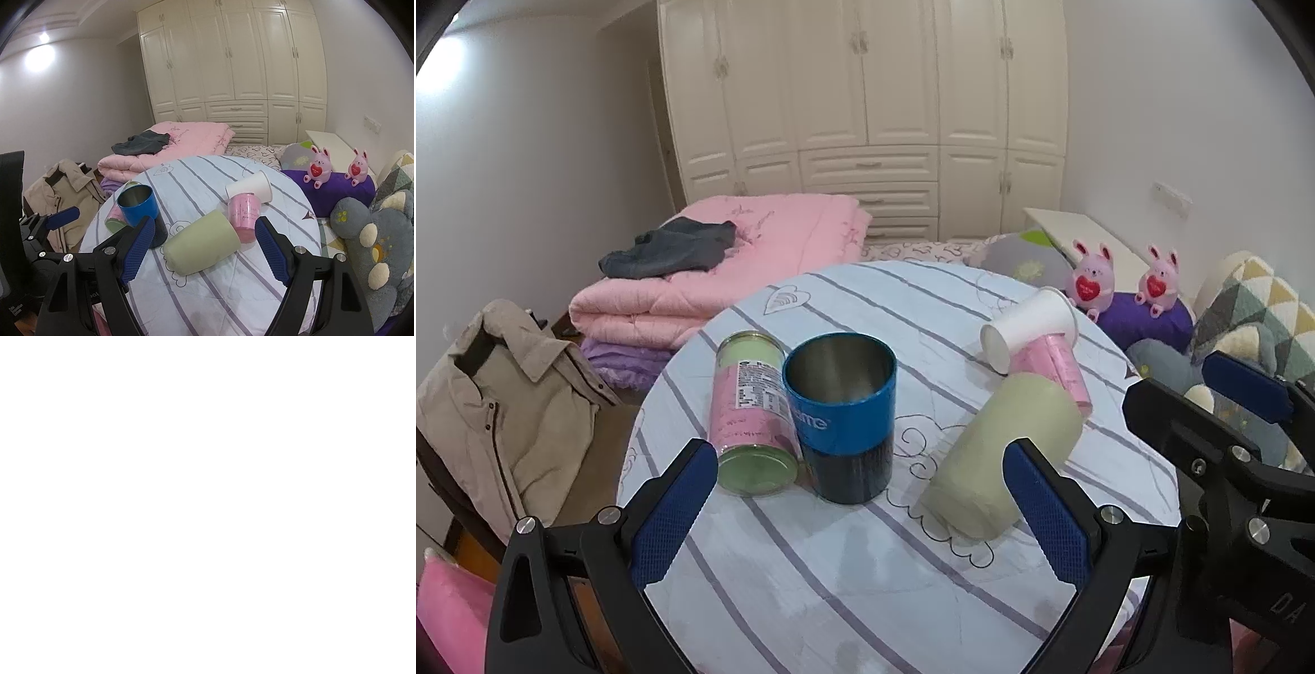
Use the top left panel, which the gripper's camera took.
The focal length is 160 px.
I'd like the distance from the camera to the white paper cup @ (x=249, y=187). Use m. 0.308 meters
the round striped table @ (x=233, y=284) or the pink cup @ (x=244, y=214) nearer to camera the round striped table
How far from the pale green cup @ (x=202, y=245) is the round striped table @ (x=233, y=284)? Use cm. 8.4 centimeters
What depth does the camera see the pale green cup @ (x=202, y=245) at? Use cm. 20.8 centimeters
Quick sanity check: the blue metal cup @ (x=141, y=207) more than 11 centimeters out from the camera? yes
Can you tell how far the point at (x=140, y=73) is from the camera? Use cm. 295.7 centimeters
